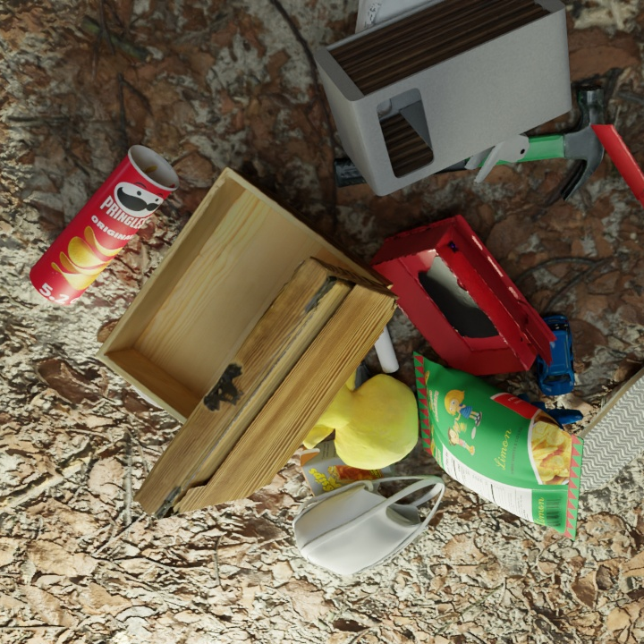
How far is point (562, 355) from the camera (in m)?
1.079
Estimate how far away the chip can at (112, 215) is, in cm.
100.6
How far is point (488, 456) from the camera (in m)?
1.015
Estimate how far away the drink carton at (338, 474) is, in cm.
119.3
